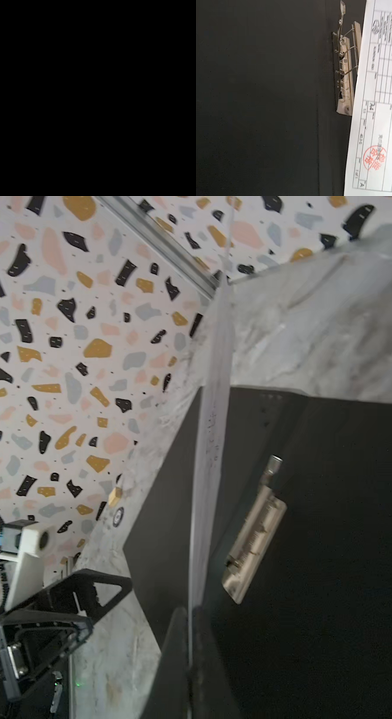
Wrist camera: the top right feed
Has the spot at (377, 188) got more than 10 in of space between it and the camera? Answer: no
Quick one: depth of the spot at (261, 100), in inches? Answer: 6.5 in
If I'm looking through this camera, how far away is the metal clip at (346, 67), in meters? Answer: 0.229 m
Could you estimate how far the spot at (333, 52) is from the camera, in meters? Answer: 0.226 m
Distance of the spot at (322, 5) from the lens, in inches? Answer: 9.5 in
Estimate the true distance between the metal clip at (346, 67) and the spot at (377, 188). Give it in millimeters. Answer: 128 mm
